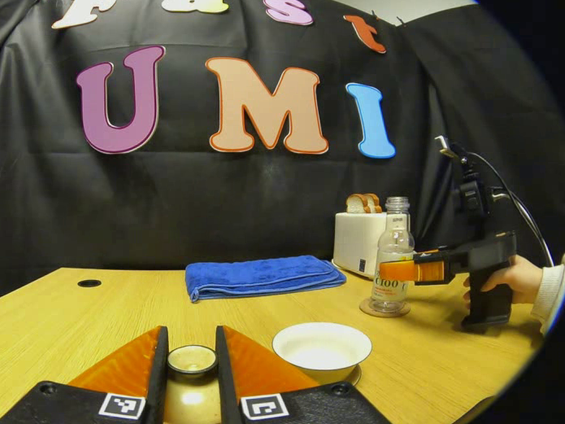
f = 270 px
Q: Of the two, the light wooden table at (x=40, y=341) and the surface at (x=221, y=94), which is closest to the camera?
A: light wooden table at (x=40, y=341)
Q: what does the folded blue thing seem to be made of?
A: it looks like soft towel fabric.
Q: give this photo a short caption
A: tabletop scene with handheld gripper
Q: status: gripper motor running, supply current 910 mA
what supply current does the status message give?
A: the supply current is 910 mA.
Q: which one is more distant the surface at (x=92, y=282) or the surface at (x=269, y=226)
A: surface at (x=269, y=226)
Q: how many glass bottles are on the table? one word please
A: one
